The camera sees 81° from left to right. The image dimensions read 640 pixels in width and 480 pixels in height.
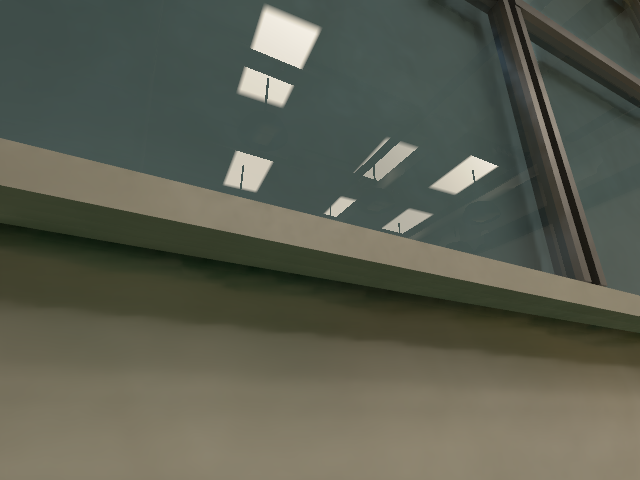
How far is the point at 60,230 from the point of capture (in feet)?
1.743

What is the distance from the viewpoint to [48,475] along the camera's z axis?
1.521 feet

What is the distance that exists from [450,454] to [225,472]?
442mm

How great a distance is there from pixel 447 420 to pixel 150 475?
551 millimetres

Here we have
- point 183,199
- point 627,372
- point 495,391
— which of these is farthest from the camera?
point 627,372

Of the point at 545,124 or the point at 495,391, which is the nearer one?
the point at 495,391

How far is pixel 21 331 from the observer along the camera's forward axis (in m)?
0.503

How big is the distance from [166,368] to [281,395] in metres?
0.191

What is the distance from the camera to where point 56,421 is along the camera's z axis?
1.593 feet

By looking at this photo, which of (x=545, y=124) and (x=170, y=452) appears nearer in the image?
(x=170, y=452)

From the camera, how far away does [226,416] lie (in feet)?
1.896

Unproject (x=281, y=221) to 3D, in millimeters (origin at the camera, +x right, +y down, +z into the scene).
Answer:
(-59, -28, 575)

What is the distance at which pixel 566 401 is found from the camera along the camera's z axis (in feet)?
3.081

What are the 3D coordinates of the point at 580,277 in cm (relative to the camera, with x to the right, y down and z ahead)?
(67.0, 9.6, 96.1)

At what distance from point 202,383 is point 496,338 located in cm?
69.4

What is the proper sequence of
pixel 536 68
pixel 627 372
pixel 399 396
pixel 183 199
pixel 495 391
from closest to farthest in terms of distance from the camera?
pixel 183 199
pixel 399 396
pixel 495 391
pixel 627 372
pixel 536 68

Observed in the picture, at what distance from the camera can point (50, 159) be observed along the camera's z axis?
45.7 centimetres

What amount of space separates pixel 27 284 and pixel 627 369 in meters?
1.484

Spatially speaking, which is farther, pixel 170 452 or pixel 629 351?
pixel 629 351

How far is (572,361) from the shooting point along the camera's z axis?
100.8 cm

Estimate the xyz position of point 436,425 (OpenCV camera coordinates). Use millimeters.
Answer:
(231, 369, 742)

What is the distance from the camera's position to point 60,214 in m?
0.486

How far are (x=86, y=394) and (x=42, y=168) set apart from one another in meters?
0.303
